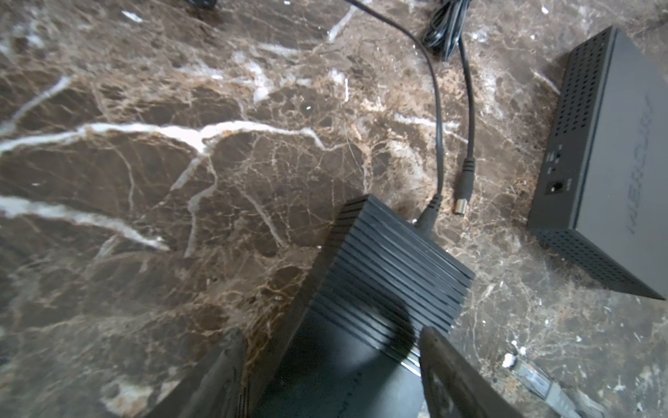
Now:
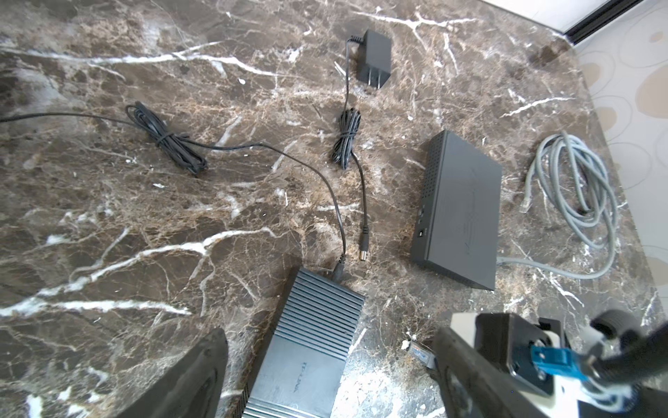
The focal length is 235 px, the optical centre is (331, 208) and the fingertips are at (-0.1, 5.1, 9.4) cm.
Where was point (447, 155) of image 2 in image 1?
[614, 67]
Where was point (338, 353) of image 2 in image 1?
[416, 364]
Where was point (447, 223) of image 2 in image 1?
[607, 177]
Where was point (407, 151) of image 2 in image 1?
[536, 60]
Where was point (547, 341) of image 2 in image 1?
out of view
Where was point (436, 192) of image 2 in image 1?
[594, 122]
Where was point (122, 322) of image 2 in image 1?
[40, 242]
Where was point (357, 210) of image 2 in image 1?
[456, 134]
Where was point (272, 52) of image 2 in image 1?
out of view
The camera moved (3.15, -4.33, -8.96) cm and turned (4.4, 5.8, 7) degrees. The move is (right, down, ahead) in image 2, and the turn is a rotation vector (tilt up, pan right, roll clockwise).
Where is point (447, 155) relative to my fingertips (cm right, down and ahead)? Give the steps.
Match in image 1: (614, 67)
Lens distortion: small
Without the rotation = (614, 67) rotated by (-4.4, -5.8, -7) degrees = (537, 76)
Shift in x = 537 - 447 = 90 px
Pixels from centre = 537 - 331 = 206 px
Depth = (focal length * move right - pixels from centre * move ahead) / shift = (235 * 3.15 - 206 * (-8.96)) / 90 = (740.25 - (-1845.76)) / 90 = 2586.01 / 90 = 28.7 cm
Right of the camera ≈ 14.3 cm
Down from the camera ≈ -6.1 cm
From the fingertips = (right, down, depth) - fingertips = (14.3, -6.1, 28.7) - (-0.1, 5.1, 9.4) = (14.4, -11.2, 19.3) cm
Is that point where the fingertips would close? no
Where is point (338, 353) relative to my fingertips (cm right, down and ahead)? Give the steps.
Match in image 1: (416, 364)
Lens distortion: small
Without the rotation = (416, 364) rotated by (-4.4, -5.8, -7) degrees = (413, 375)
Shift in x = 413 - 338 = 75 px
Pixels from centre = 413 - 331 = 82 px
Depth = (focal length * move right - pixels from centre * move ahead) / shift = (235 * 3.15 - 82 * (-8.96)) / 75 = (740.25 - (-734.72)) / 75 = 1474.97 / 75 = 19.7 cm
Right of the camera ≈ 0.6 cm
Down from the camera ≈ 11.4 cm
From the fingertips = (right, down, depth) - fingertips = (0.6, 11.4, 19.7) - (-0.1, 5.1, 9.4) = (0.7, 6.3, 10.3) cm
Is that point where the fingertips would close? no
